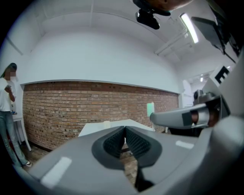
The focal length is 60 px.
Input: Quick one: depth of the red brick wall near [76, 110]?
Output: 29.8 inches.
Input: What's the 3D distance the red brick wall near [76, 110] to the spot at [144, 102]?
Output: Straight line: 53.4 inches.
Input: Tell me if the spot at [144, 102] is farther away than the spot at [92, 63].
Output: Yes.
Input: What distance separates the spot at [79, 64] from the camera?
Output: Roughly 27.9 inches.
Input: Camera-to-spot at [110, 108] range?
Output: Its depth is about 38.2 inches.
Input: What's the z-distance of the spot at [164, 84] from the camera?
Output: Its depth is about 59.2 inches.
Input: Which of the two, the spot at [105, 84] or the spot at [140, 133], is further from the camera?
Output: The spot at [105, 84] sits farther back.
